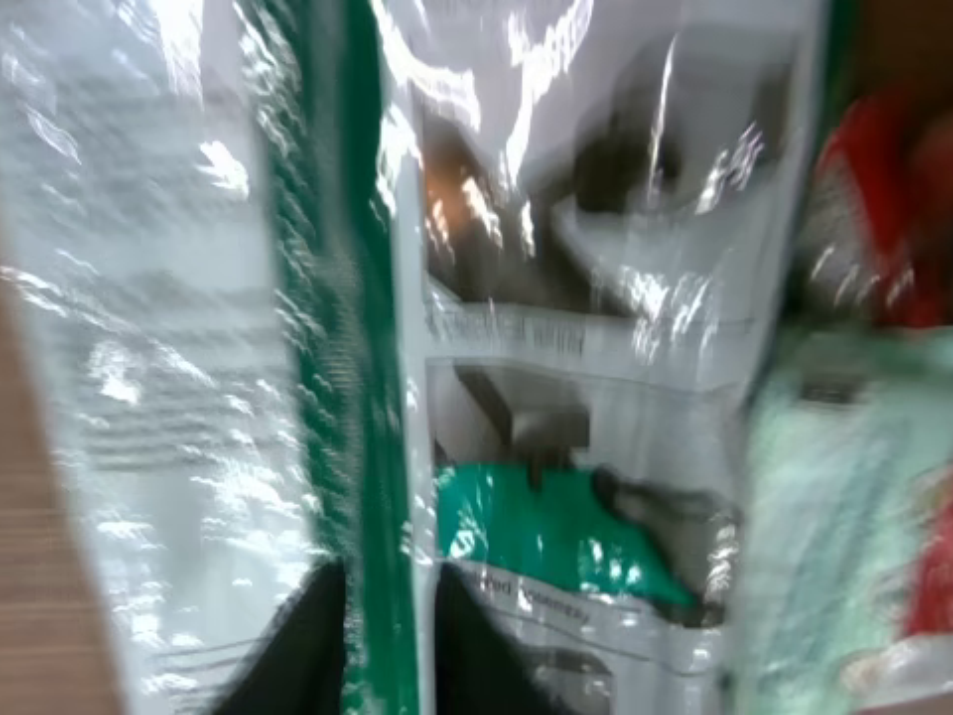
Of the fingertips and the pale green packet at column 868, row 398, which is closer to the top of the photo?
The pale green packet at column 868, row 398.

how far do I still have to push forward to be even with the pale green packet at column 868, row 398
Roughly 25 millimeters.

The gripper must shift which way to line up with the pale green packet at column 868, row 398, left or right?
Right.

